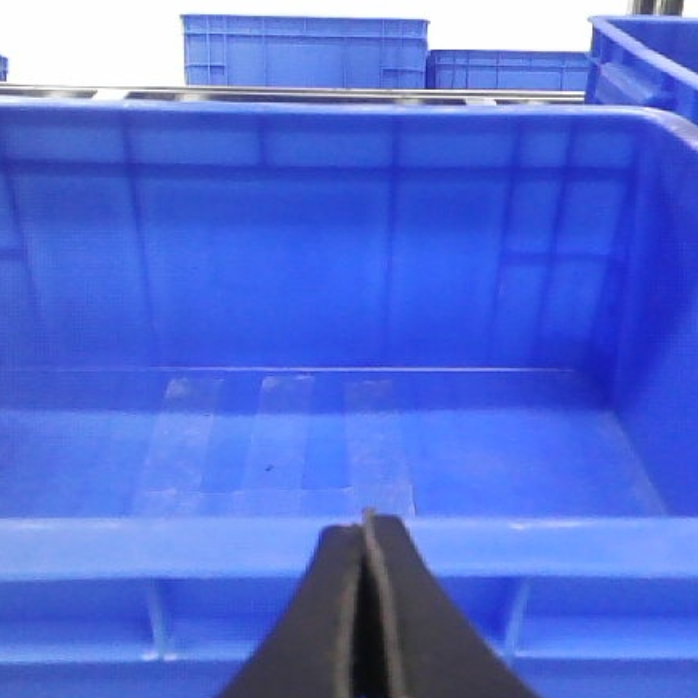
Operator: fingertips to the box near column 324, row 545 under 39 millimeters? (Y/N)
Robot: Y
